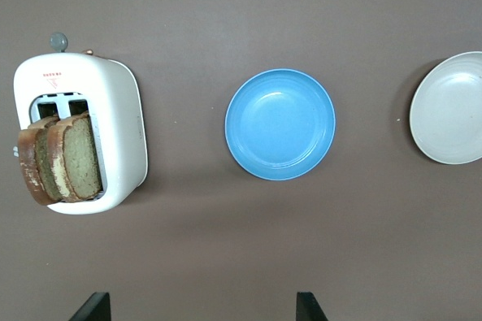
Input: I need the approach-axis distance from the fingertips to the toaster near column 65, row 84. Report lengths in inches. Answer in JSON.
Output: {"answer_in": 10.3}
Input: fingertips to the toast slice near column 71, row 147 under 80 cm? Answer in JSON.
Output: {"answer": true}
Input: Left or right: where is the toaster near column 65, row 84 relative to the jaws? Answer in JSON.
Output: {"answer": "left"}
